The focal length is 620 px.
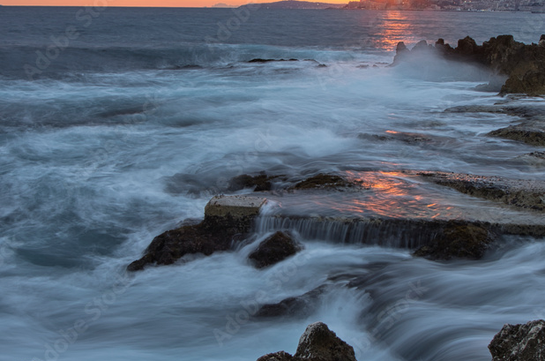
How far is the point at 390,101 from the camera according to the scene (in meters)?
18.4

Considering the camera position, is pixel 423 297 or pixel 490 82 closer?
pixel 423 297

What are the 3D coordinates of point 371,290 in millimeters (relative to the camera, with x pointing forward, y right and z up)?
(6195, 1006, -1115)

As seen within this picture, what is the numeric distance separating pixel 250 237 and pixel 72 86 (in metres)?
18.0

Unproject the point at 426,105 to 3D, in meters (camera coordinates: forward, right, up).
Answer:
(17.27, 4.37, 2.13)

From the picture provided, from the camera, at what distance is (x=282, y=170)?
1047 cm

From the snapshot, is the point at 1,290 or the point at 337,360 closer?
the point at 337,360

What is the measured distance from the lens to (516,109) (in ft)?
47.9

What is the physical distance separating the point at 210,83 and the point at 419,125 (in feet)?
39.2

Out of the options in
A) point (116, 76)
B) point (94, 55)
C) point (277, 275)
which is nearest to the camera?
point (277, 275)

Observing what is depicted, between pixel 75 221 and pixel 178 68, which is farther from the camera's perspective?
pixel 178 68

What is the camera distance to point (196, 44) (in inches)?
1726

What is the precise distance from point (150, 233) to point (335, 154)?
421 cm

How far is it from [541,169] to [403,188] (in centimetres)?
271

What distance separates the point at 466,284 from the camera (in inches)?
240

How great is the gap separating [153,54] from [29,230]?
95.2 feet

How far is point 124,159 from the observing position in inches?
484

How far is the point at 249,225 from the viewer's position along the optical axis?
24.3ft

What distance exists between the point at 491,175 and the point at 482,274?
309cm

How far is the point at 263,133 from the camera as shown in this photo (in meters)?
13.7

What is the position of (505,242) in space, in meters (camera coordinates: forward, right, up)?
(6.63, 2.56, -0.68)

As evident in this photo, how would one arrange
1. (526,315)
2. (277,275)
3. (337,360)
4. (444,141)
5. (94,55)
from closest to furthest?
(337,360)
(526,315)
(277,275)
(444,141)
(94,55)

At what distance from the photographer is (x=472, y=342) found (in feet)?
16.7
